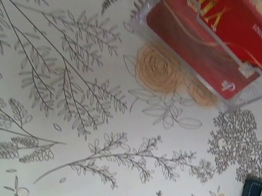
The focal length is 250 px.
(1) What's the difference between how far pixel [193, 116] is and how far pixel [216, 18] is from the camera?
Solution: 0.028 m.
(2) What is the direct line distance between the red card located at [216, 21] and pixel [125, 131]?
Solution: 0.096 m.
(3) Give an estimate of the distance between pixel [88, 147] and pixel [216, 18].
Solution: 0.120 m.
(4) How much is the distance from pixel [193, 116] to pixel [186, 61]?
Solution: 0.043 m.
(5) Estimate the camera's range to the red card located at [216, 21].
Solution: 0.167 m.
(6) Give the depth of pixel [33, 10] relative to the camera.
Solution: 0.168 m.
